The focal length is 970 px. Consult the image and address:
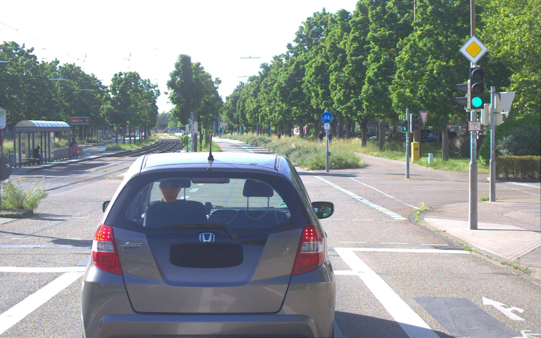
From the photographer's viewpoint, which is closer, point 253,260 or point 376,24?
point 253,260

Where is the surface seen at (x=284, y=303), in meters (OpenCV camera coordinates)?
(0.09, 0.84, 5.93)

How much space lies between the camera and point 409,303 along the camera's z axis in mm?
9979

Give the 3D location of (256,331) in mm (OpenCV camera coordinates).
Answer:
(-73, 1004, 5886)

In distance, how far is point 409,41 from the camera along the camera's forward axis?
57.1m

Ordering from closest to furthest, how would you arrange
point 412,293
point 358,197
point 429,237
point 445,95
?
point 412,293 < point 429,237 < point 358,197 < point 445,95

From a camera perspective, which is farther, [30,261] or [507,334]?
[30,261]

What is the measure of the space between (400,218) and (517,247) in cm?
653

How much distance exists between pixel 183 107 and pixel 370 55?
23108 millimetres

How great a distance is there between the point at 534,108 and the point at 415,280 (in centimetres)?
5111

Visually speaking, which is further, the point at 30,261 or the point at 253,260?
the point at 30,261

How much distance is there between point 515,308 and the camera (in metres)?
9.83

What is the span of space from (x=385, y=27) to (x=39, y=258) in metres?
55.8

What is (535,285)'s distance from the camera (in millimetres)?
11508

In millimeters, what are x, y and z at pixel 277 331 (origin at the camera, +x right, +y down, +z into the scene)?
(54, 1003, 5891)

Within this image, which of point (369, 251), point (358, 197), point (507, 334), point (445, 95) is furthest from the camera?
point (445, 95)

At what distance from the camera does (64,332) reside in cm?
812

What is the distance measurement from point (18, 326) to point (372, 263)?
617 centimetres

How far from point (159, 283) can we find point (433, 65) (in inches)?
1913

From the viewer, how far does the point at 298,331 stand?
5909 millimetres

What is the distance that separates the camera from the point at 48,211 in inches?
937

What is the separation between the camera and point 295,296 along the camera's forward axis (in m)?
5.98

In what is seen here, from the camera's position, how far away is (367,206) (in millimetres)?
26213
